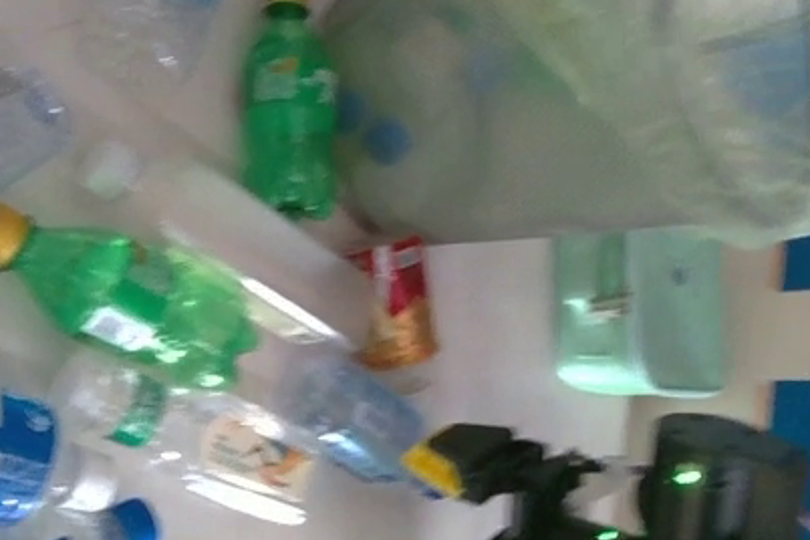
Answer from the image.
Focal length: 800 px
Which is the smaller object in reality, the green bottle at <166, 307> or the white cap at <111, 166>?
The white cap
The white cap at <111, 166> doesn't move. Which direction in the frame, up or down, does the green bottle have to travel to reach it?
Up
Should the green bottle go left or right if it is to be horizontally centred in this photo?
Right
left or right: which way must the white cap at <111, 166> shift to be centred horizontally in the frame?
Right
